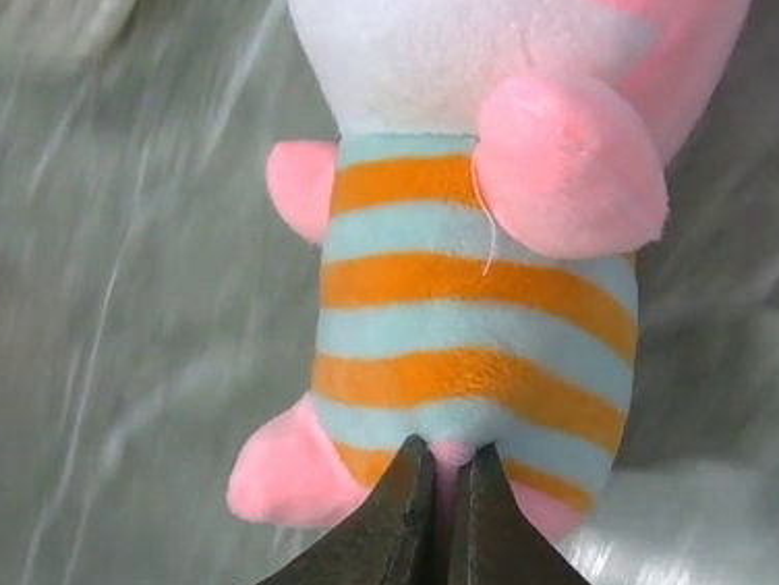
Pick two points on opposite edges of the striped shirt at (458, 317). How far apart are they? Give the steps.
Physical span ≈ 6.4 cm
Opposite edges: (319, 301), (635, 338)
Span in pixels = sqrt((635 - 319)^2 + (338 - 301)^2) = 318 px
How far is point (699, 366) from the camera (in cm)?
19.8
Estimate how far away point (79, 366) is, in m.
0.35
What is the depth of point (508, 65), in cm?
13.0
